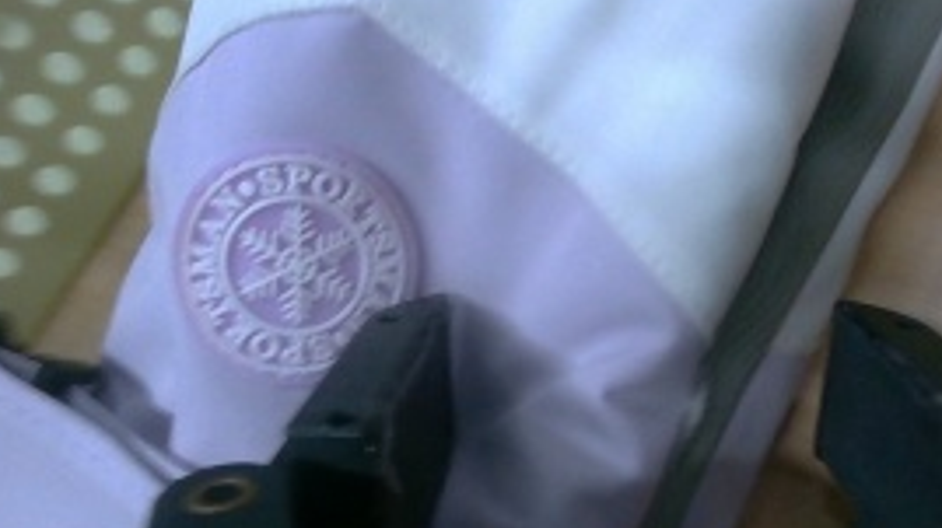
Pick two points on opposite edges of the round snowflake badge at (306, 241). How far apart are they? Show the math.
Physical size ≈ 3.3 cm
Edges: (203, 332), (376, 180)
Size in pixels = √((376 - 203)² + (332 - 180)²) = 230 px
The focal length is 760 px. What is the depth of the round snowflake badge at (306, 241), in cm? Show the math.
Distance from the camera = focal length × physical size / size in pixels = 760 × 3.3 / 230 = 10.9 cm
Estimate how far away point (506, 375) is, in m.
0.097
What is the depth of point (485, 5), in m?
0.102
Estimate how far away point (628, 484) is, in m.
0.090
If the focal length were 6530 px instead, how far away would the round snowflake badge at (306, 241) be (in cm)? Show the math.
Distance from the camera = focal length × physical size / size in pixels = 6530 × 3.3 / 230 = 93.7 cm
